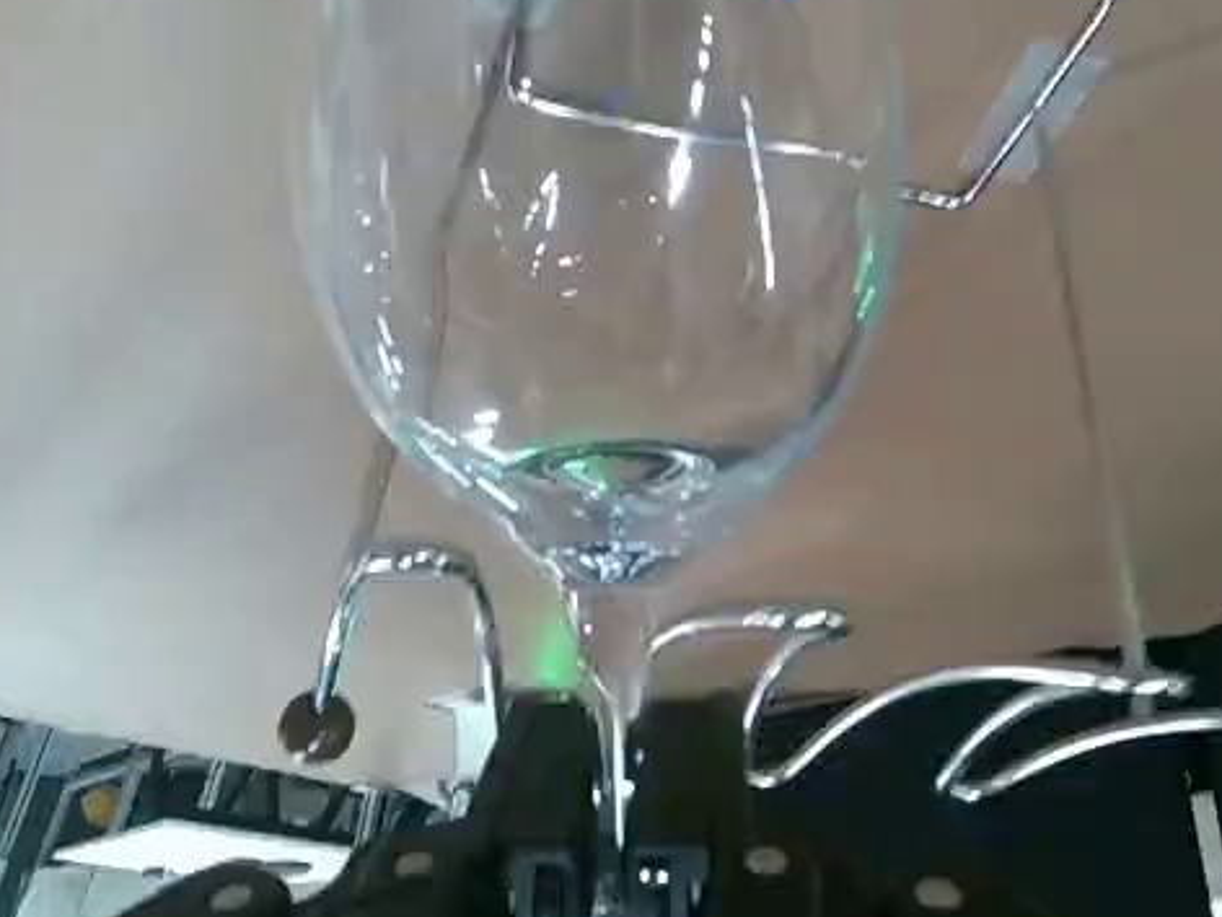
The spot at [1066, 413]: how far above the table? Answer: 0.000 metres
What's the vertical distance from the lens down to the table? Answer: 0.311 metres
